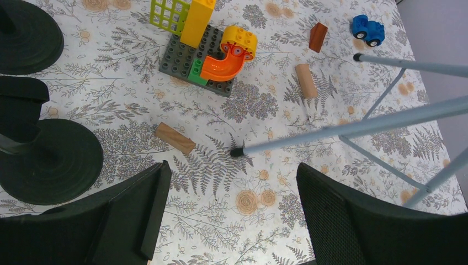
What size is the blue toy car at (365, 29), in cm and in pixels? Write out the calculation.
Actual size ≈ 9.3 cm
Opposite edges: (353, 22), (383, 39)
Size in the image = √((383 - 353)² + (39 - 22)²) = 34 px
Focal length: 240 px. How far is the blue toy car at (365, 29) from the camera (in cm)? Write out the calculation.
Depth = focal length × actual size / size in the image = 240 × 9.3 / 34 = 65.6 cm
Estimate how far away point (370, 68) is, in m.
0.621
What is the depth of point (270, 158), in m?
0.430
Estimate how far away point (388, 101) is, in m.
0.614
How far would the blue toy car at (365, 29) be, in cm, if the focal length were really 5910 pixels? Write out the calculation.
Depth = focal length × actual size / size in the image = 5910 × 9.3 / 34 = 1616.6 cm
